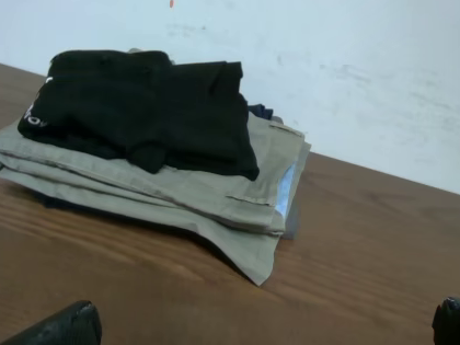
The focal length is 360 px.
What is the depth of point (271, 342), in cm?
28.0
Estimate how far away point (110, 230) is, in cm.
33.2
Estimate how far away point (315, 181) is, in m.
0.523
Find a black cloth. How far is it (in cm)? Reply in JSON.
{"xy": [130, 107], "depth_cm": 32.2}
